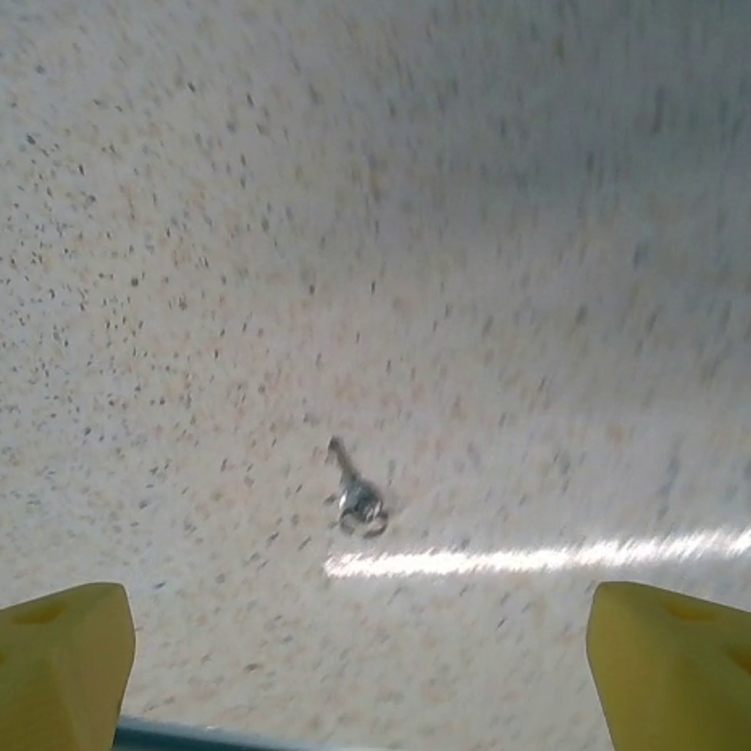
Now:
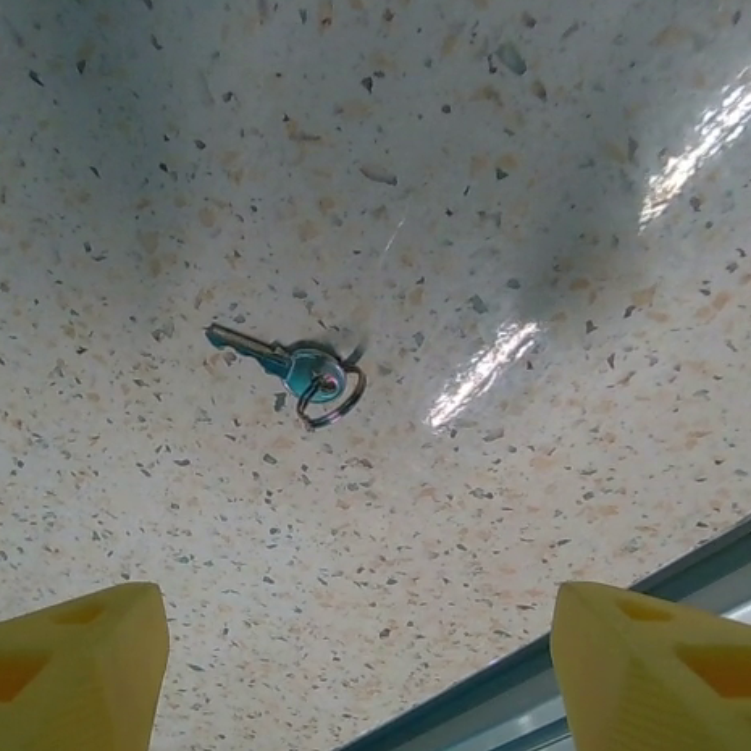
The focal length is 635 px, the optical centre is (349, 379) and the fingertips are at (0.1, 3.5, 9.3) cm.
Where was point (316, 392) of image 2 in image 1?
[359, 512]
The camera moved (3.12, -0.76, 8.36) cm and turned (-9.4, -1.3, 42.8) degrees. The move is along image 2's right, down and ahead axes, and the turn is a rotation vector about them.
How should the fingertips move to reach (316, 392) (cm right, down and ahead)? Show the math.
Same point in image 1: (359, 512)
Lens distortion: small
Corrected for the turn = (359, 512) rotated by (9.4, 1.3, -42.8) degrees = (421, 369)
Shift in x = 421 − 316 = 105 px
Pixels from centre = 421 − 349 = 72 px
Depth = (focal length × move right − pixels from centre × move ahead) / shift = (635 × 3.12 − 72 × 8.36) / 105 = (1981.2 − 601.92) / 105 = 1379.28 / 105 = 13.1 cm
Right of the camera = (x − centre x) × depth / focal length = (316 − 349) × 13.1 / 635 = -0.7 cm
Down from the camera = (y − centre y) × depth / focal length = (392 − 379) × 13.1 / 635 = 0.3 cm
Offset = (right, down, depth) − fingertips = (-0.7, 0.3, 13.1) − (0.1, 3.5, 9.3) = (-0.8, -3.2, 3.8) cm
Between the fingers? no
